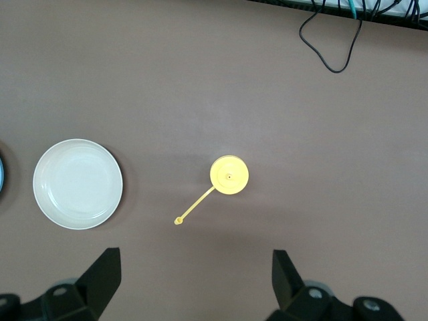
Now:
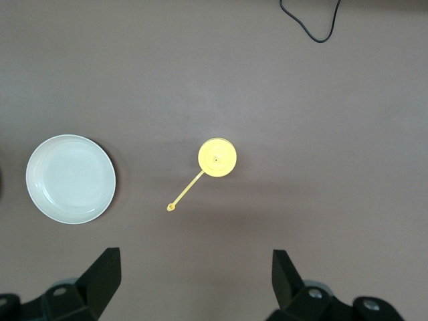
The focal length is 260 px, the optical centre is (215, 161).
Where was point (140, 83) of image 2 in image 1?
[157, 96]
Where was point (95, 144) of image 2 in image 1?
[106, 151]
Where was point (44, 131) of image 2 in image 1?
[57, 134]
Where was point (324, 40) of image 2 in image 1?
[339, 71]
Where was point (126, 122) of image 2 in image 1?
[139, 132]
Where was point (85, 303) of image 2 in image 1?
on the gripper
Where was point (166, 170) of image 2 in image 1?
[174, 183]
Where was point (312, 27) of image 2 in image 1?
[329, 57]
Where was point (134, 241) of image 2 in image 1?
[134, 252]
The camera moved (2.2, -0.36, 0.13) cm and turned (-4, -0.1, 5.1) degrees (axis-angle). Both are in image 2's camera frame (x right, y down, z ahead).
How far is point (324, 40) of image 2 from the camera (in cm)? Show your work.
In image 1: (339, 71)
Lens distortion: small
Without the rotation = (339, 71) rotated by (4, 0.1, -5.1) degrees = (334, 39)
Parallax in x = 334 - 324 = 10 px
Pixels from centre = 334 - 215 = 119 px
Depth = (focal length * move right - pixels from centre * move ahead) / parallax = (260 * 2.2 - 119 * 0.13) / 10 = (572 - 15.47) / 10 = 556.53 / 10 = 55.7 cm
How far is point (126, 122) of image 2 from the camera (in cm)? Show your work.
In image 1: (139, 132)
Lens distortion: small
Without the rotation = (139, 132) rotated by (4, 0.1, -5.1) degrees = (136, 120)
Parallax in x = 136 - 126 = 10 px
Pixels from centre = 136 - 215 = -79 px
Depth = (focal length * move right - pixels from centre * move ahead) / parallax = (260 * 2.2 - (-79) * 0.13) / 10 = (572 - (-10.27)) / 10 = 582.27 / 10 = 58.2 cm
